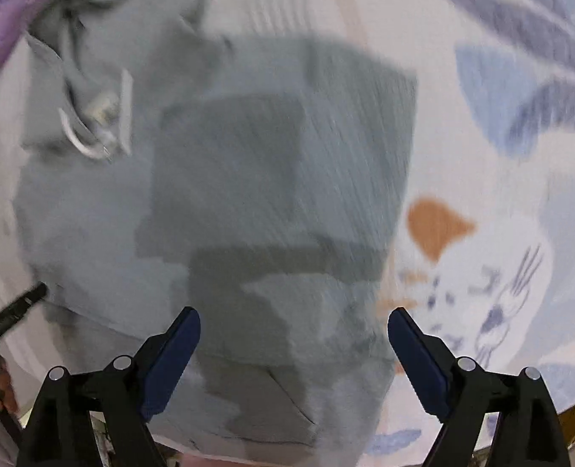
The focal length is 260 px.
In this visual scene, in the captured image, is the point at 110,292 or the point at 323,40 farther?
the point at 110,292

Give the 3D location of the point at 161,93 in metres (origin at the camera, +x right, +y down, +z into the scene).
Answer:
(-0.071, -0.080, 0.121)

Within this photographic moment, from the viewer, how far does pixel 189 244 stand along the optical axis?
0.443ft

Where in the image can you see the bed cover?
(505,240)

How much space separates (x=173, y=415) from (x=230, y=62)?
25.9cm

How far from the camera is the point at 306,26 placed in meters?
0.106

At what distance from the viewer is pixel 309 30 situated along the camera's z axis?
106mm

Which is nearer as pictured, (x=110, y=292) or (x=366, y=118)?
(x=366, y=118)

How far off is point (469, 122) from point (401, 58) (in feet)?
0.154

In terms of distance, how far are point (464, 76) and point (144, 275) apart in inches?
8.50

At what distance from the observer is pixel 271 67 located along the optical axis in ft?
0.369

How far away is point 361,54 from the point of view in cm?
10.5

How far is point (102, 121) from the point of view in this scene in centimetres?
13.0

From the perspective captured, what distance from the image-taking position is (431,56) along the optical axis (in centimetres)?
9.8

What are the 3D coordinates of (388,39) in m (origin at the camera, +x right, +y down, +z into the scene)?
(0.052, -0.101, 0.100)

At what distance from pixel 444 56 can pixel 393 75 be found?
3.6 centimetres

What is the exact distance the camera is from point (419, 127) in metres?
0.107
